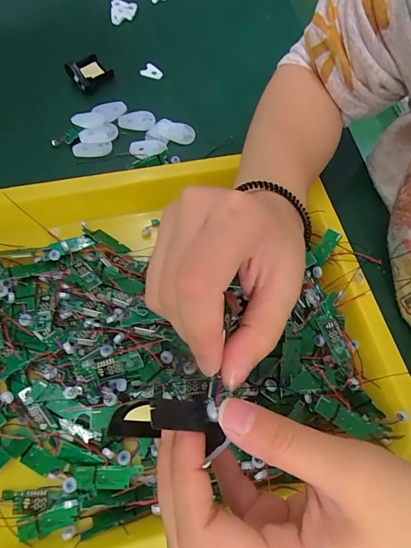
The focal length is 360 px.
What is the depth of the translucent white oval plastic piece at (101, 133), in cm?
34.0
